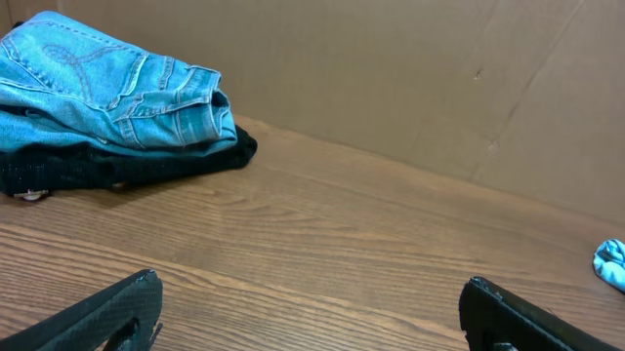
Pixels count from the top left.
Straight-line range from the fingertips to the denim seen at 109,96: 39.9 cm.
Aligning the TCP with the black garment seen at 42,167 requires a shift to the left.
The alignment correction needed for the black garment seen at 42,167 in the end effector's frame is 25.3 cm left and 4.9 cm down.
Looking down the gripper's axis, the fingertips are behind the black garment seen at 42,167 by 19.5 cm.
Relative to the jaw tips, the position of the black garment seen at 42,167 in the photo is higher.
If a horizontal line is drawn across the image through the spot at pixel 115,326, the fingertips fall above it.
